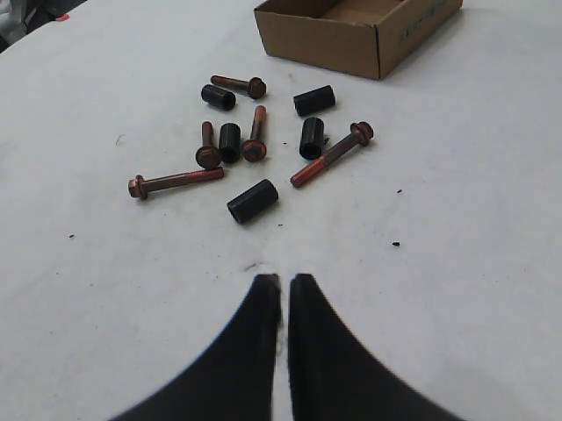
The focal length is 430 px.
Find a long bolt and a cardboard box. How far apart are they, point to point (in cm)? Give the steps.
Long bolt: at (362, 132), depth ≈ 33.0 cm
Cardboard box: at (354, 37), depth ≈ 38.2 cm
Gap in the image plane ≈ 9.1 cm
Depth gap = 38.2 - 33.0 = 5.2 cm
Total distance = sqrt(gap in the image plane^2 + depth gap^2) = sqrt(9.1^2 + 5.2^2) = 10.5 cm
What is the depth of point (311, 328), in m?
0.088
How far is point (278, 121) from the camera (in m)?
0.387
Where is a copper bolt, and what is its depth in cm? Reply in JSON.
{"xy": [255, 149], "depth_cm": 34.3}
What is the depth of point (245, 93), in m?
0.433
